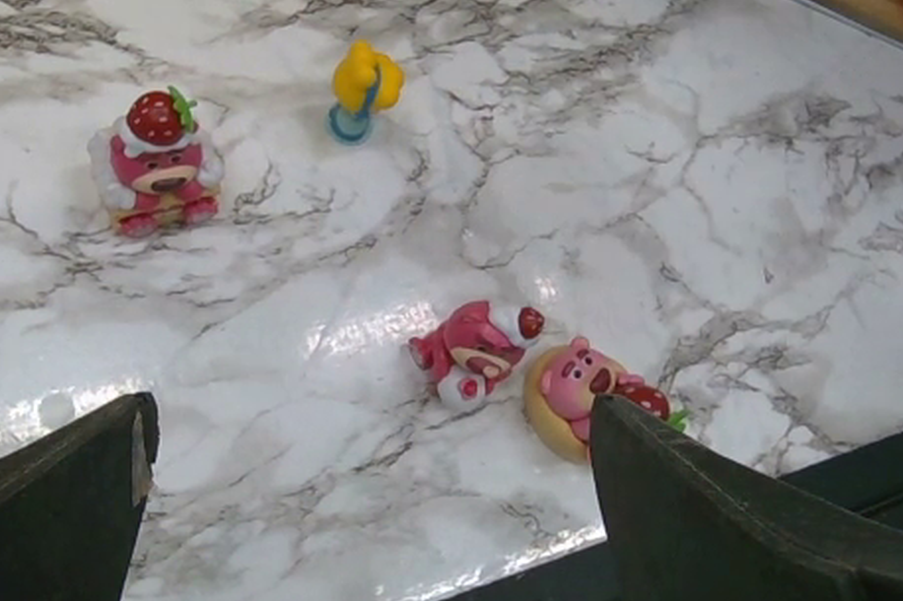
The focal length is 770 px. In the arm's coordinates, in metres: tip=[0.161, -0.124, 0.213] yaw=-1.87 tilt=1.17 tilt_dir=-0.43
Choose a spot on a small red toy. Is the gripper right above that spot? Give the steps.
Small red toy: at (480, 345)
Where the gripper would land: (250, 483)
Gap right in the image ~ 0.089 m
Gap up in the image ~ 0.057 m
Image right, in the arm's axes = (cos(yaw), sin(yaw)) = (cos(-1.87), sin(-1.87)) = (-0.295, -0.956)
Image up, in the arm's axes = (-sin(yaw), cos(yaw)) = (0.956, -0.295)
Move = gap right * image right + gap up * image up = 0.089 * (-0.295, -0.956) + 0.057 * (0.956, -0.295) = (0.028, -0.102) m
Target = tip + move = (0.161, -0.124) + (0.028, -0.102) = (0.189, -0.226) m
Distance to move = sqrt(0.028**2 + (-0.102)**2) = 0.106 m
Lined up (within 0.02 m)? 0.106 >= 0.02, so no
